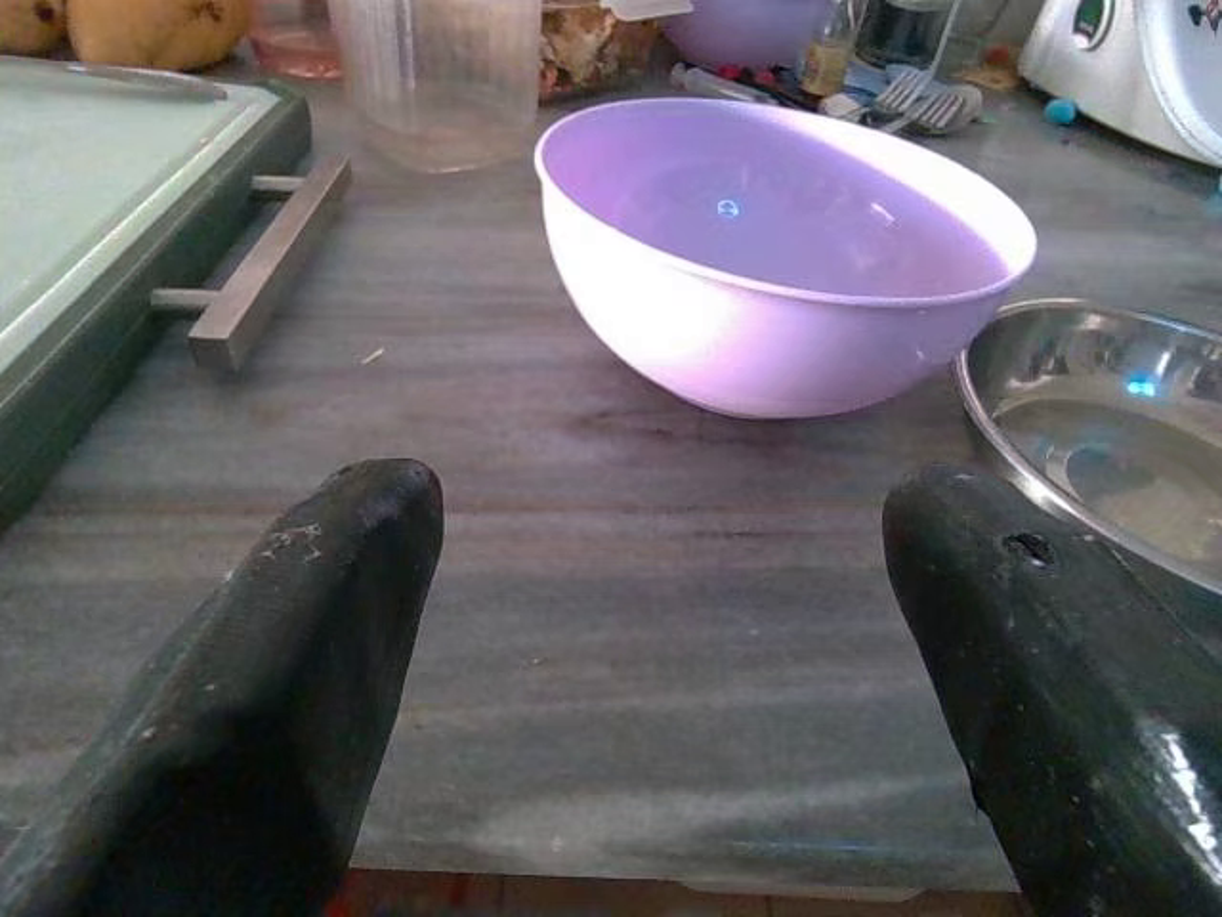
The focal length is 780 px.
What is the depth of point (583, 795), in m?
0.144
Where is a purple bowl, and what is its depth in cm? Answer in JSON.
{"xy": [783, 251], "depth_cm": 26.7}
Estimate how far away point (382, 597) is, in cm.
7.9
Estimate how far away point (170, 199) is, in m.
0.257
